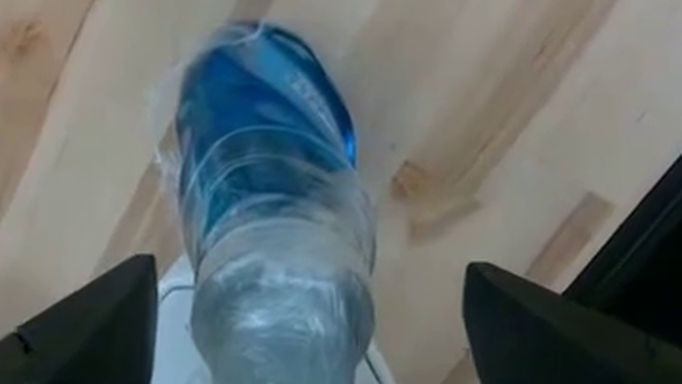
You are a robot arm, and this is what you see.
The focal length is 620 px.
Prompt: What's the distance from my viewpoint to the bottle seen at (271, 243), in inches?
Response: 3.9 inches

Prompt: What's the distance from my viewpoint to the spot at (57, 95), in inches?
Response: 9.6 inches

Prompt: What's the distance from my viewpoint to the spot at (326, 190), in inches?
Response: 4.7 inches

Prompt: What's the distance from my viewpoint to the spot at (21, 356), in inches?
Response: 2.6 inches

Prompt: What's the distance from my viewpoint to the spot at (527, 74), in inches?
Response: 11.0 inches

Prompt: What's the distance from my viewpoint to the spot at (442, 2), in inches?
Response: 10.2 inches

